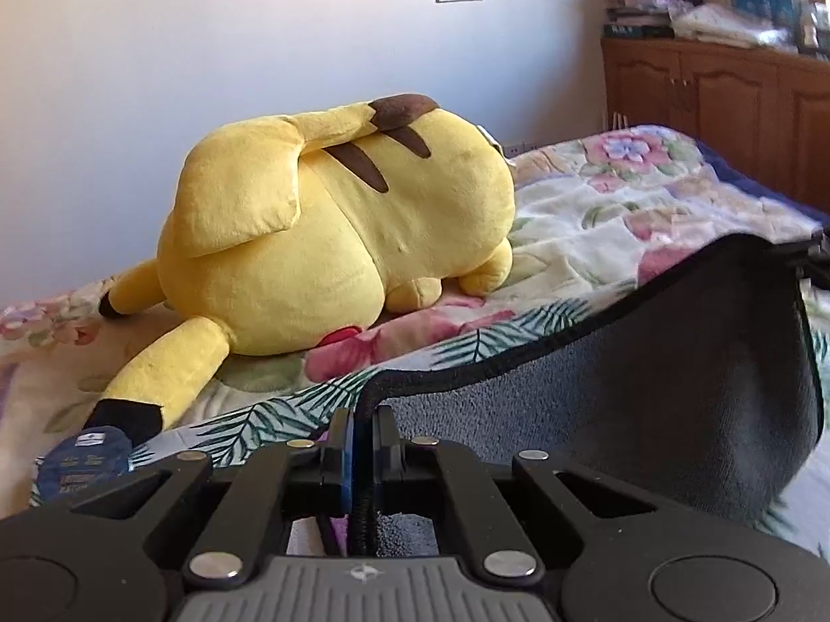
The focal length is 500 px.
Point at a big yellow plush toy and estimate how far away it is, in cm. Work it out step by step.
Location: (303, 225)
Edge pixels: (224, 126), (318, 344)
Span in pixels = sqrt((318 - 224)**2 + (344 - 126)**2) = 237 px
Physical span ~ 21.2 cm
Depth = focal length * physical span / span in pixels = 500 * 21.2 / 237 = 44.7 cm
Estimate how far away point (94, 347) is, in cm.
50.3
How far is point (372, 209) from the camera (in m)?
0.450
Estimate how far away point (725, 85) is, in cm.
101.6
